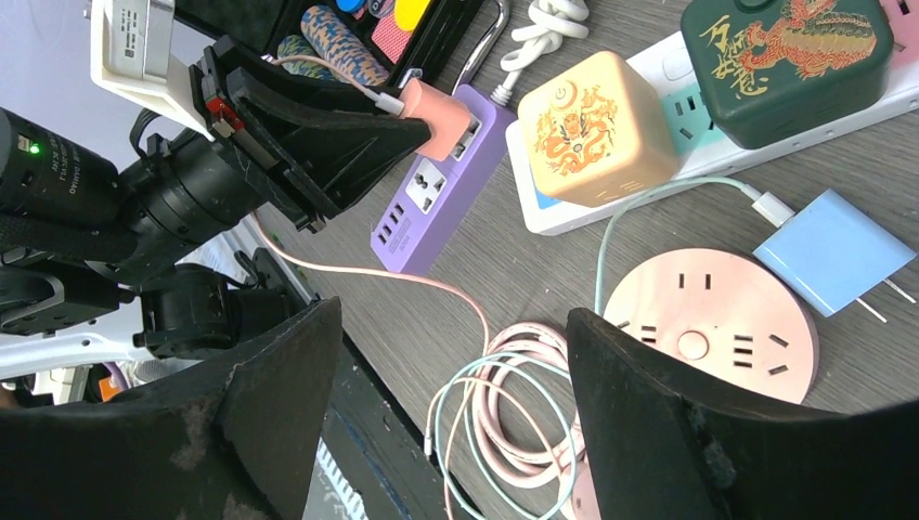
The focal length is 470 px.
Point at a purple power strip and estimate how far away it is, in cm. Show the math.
Location: (441, 186)
Edge pixels: (391, 271), (492, 102)
Size in the image = sqrt((492 - 391)**2 + (271 - 102)**2) = 197 px
Real size ~ 15.5 cm
Depth = focal length * real size / size in the image = 470 * 15.5 / 197 = 37.0 cm
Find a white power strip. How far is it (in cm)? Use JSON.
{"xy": [719, 159], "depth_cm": 23.4}
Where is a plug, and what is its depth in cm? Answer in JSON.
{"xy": [831, 254], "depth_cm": 20.4}
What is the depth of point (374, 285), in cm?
45.2
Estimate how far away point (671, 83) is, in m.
0.25
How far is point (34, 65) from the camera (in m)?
0.53
